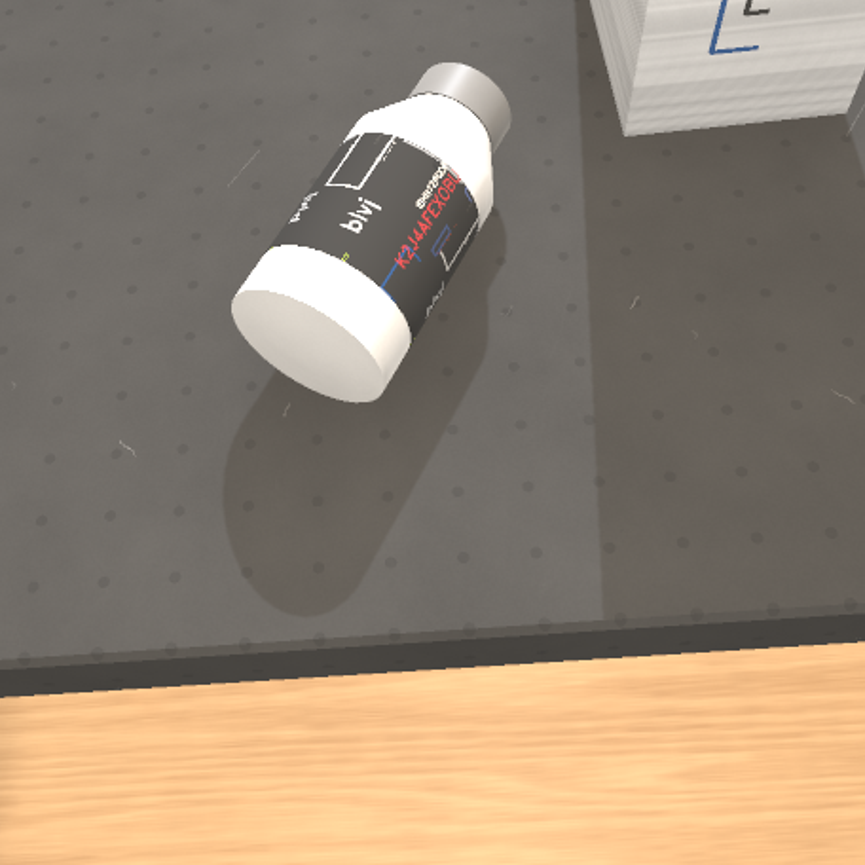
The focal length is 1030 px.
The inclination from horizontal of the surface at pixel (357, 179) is 10 deg.
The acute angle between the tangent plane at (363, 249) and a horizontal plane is 20 deg.
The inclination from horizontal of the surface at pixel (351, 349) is 90 deg.
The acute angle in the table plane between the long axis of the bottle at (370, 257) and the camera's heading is 30 deg.
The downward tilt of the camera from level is 62 deg.
